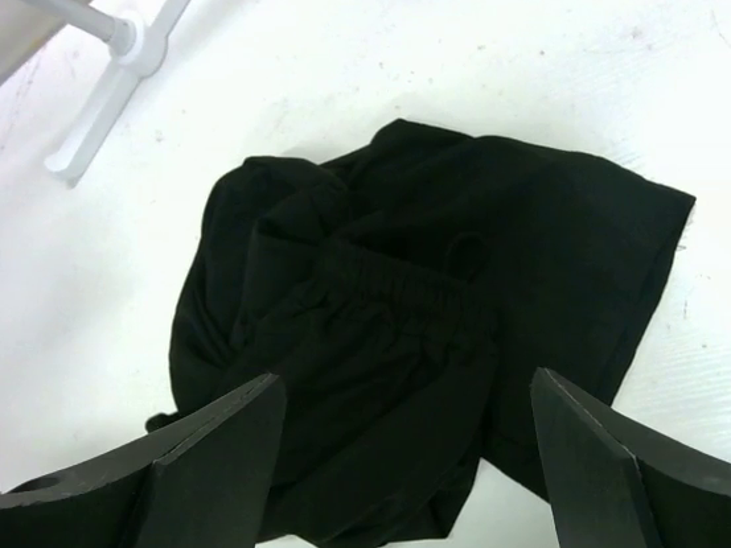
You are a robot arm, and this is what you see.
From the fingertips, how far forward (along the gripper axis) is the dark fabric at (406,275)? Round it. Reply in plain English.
Along the gripper's pointing direction, the dark fabric at (406,275) lies ahead of the fingertips by 15 cm.

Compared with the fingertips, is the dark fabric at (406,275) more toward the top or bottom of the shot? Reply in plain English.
The dark fabric at (406,275) is nearer the top of the shot than the fingertips.

